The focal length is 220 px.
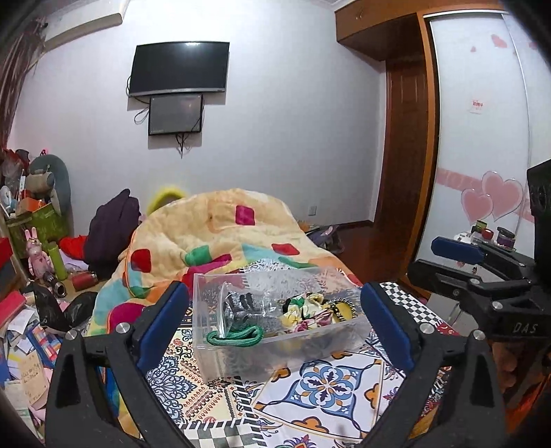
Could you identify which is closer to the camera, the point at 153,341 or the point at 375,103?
the point at 153,341

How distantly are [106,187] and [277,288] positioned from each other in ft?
5.21

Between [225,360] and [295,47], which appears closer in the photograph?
[225,360]

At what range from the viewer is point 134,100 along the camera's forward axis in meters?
1.11

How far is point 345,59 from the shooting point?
1598 mm

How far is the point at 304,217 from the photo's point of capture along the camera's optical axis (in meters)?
2.06

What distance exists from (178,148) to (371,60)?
2209 millimetres

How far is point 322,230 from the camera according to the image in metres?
1.67

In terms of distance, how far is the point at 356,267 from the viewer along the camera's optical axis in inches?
64.00

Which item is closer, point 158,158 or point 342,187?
point 158,158

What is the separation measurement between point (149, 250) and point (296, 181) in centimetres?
146.4

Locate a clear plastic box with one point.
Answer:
(240, 360)

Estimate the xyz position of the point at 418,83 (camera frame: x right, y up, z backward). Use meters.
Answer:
(1.403, 1.372, -1.407)

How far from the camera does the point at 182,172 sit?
1.47 meters

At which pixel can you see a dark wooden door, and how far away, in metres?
(400, 165), 1.881 metres

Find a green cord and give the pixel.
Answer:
[237,338]

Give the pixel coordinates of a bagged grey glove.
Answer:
[240,308]

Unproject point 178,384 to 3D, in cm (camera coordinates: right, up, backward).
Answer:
(-12.2, -20.2, -19.1)

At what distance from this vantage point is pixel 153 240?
698 millimetres

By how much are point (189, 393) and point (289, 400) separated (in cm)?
12.1

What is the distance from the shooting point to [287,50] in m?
1.39
